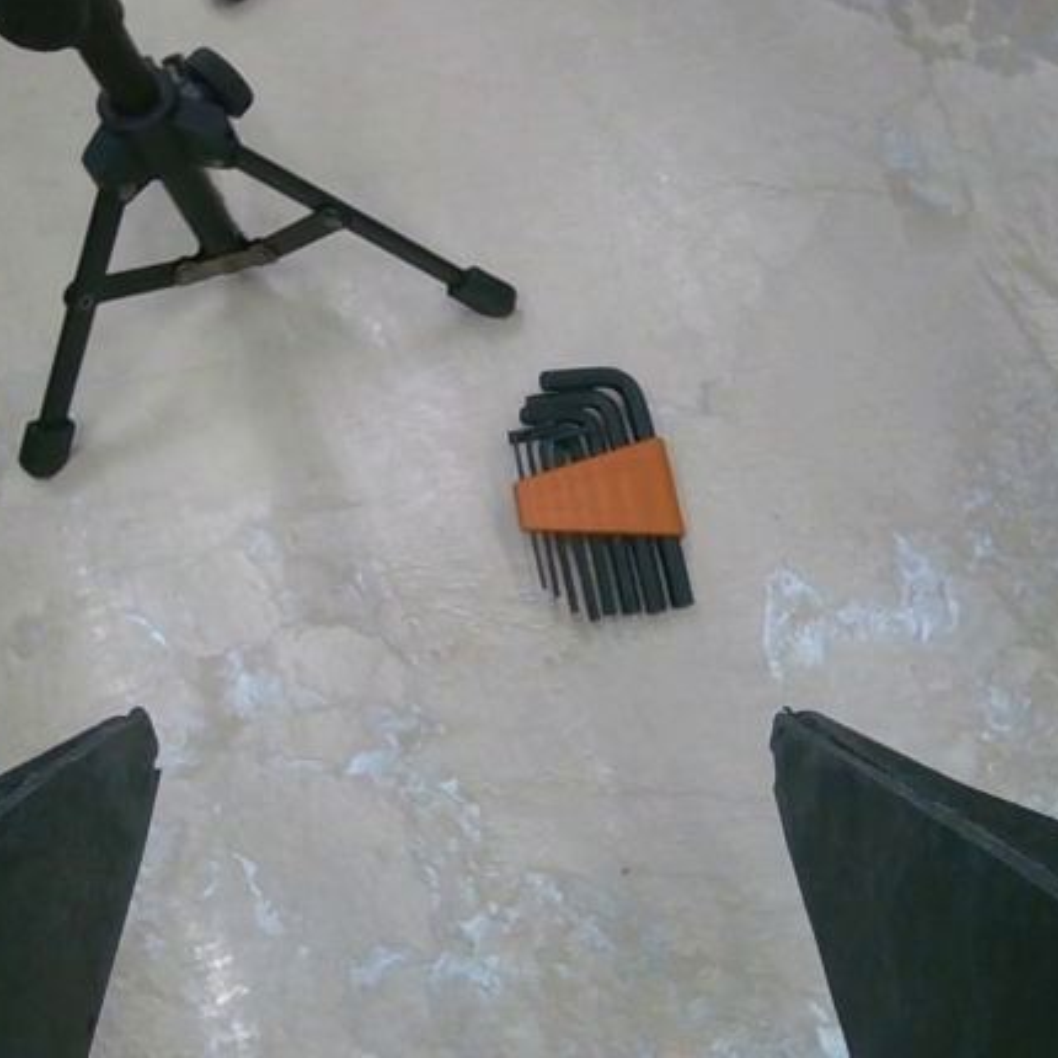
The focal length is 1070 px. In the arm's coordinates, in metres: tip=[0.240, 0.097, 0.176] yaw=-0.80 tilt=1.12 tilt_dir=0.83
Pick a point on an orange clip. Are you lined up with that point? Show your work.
Orange clip: pixel (599, 490)
Going straight down, the gripper lands at: (536, 828)
Error right in the picture ≈ 0.023 m
Error up in the picture ≈ 0.095 m
Picture right, in the arm's axes = (cos(yaw), sin(yaw)) = (cos(-0.80), sin(-0.80)) = (0.697, -0.717)
Picture up, in the arm's axes = (-sin(yaw), cos(yaw)) = (0.717, 0.697)
Move = error right · picture right + error up · picture up = 0.023 · (0.697, -0.717) + 0.095 · (0.717, 0.697) = (0.084, 0.050) m
New position = tip + move = (0.240, 0.097) + (0.084, 0.050) = (0.324, 0.147) m
Length of the move = √(0.084² + 0.050²) = 0.098 m
Lined up (within 0.02 m)? 0.098 ≥ 0.02, so no
